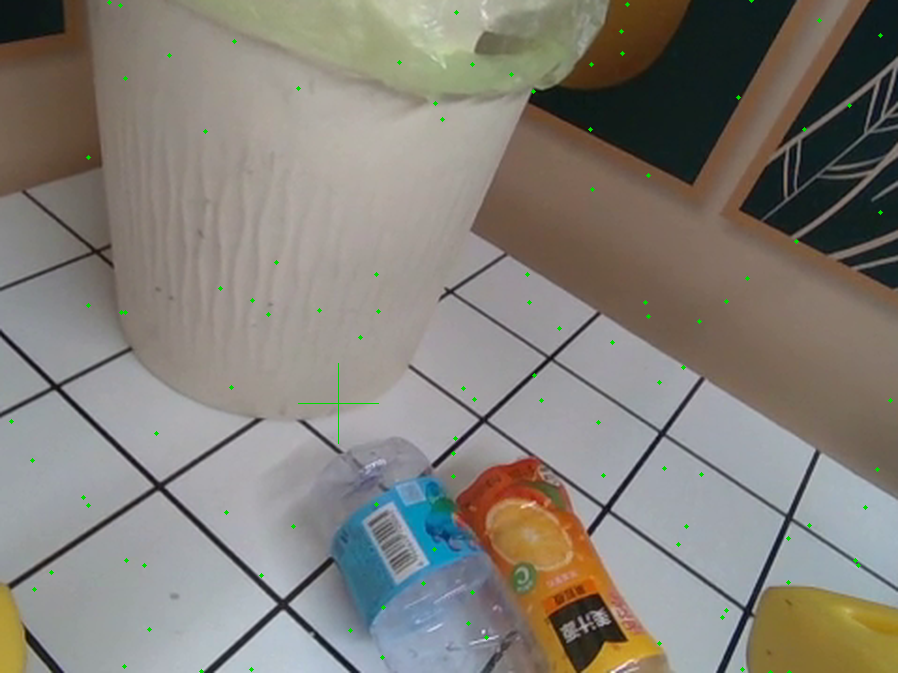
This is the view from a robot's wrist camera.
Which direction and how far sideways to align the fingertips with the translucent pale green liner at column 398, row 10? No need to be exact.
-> Right 6 mm.
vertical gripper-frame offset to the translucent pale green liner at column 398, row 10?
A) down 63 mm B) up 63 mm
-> B) up 63 mm
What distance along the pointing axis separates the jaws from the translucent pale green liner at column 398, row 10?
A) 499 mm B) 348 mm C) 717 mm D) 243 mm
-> D) 243 mm
